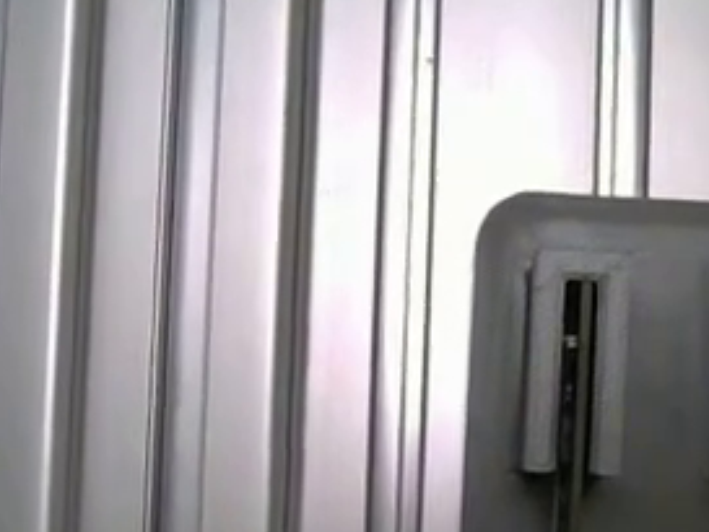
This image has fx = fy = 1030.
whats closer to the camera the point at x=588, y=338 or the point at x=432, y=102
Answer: The point at x=588, y=338.
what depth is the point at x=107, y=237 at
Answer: About 19.9 cm.
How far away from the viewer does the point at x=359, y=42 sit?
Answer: Roughly 20.1 cm from the viewpoint.
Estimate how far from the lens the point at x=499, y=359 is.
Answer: The depth is 17.9 cm.
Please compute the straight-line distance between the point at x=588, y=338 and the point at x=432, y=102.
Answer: Around 6.3 cm.
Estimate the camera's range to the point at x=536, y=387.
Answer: It's about 15.5 cm away.
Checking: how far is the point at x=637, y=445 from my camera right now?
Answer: Looks like 17.3 cm.
